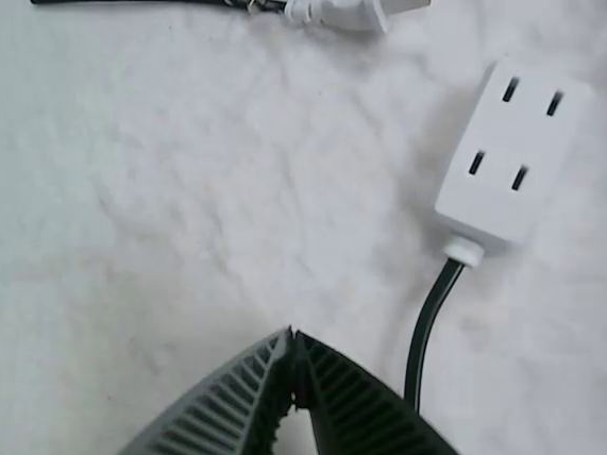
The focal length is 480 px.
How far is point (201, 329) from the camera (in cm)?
15.8
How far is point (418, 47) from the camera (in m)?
0.147
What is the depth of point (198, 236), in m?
0.162
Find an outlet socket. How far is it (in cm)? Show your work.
Position in the image: (507, 159)
Endpoints: (475, 238), (544, 73)
Apparent span = sqrt((544 - 475)**2 + (238 - 73)**2) = 179 px
True span ~ 4.4 cm
Distance = focal length * true span / apparent span = 480 * 4.4 / 179 = 11.8 cm
